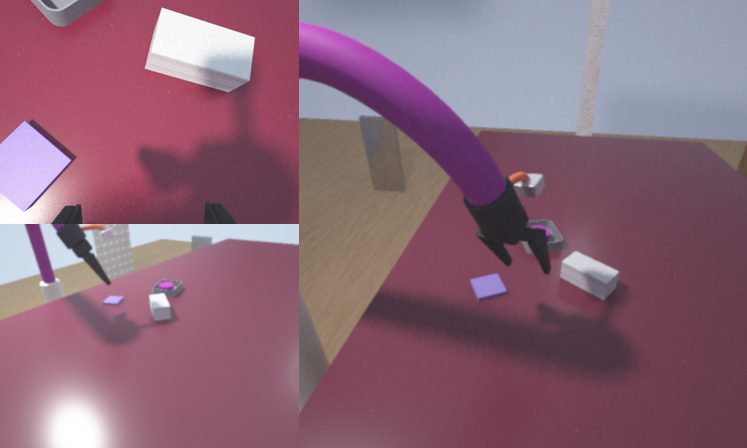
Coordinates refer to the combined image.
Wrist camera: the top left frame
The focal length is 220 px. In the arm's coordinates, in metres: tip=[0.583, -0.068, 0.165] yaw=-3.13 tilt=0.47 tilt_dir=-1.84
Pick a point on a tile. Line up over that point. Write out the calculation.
Tile: pixel (28, 165)
Going straight down, the gripper lands at: (128, 186)
Offset right in the picture ≈ -0.096 m
Offset up in the picture ≈ 0.022 m
Picture right, in the arm's axes = (cos(yaw), sin(yaw)) = (cos(-3.13), sin(-3.13)) = (-1.000, -0.012)
Picture up, in the arm's axes = (-sin(yaw), cos(yaw)) = (0.012, -1.000)
Move = offset right · picture right + offset up · picture up = -0.096 · (-1.000, -0.012) + 0.022 · (0.012, -1.000) = (0.096, -0.021) m
New position = tip + move = (0.583, -0.068) + (0.096, -0.021) = (0.679, -0.089) m
Length of the move = √(0.096² + (-0.021)²) = 0.098 m
Lined up before moving (within 0.02 m)? 0.098 ≥ 0.02, so no
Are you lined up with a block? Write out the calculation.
Block: pixel (200, 52)
Going straight down, the gripper lands at: (128, 186)
Offset right in the picture ≈ 0.068 m
Offset up in the picture ≈ 0.134 m
Picture right, in the arm's axes = (cos(yaw), sin(yaw)) = (cos(-3.13), sin(-3.13)) = (-1.000, -0.012)
Picture up, in the arm's axes = (-sin(yaw), cos(yaw)) = (0.012, -1.000)
Move = offset right · picture right + offset up · picture up = 0.068 · (-1.000, -0.012) + 0.134 · (0.012, -1.000) = (-0.066, -0.135) m
New position = tip + move = (0.583, -0.068) + (-0.066, -0.135) = (0.517, -0.203) m
Length of the move = √((-0.066)² + (-0.135)²) = 0.150 m
Lined up (within 0.02 m)? 0.150 ≥ 0.02, so no
